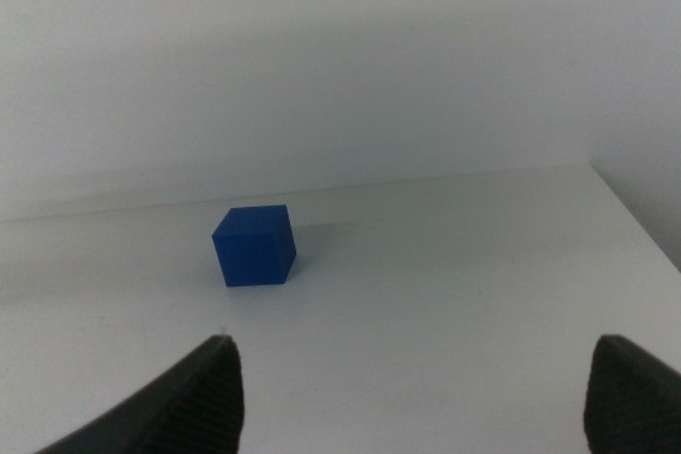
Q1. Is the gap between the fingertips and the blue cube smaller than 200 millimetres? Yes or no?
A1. no

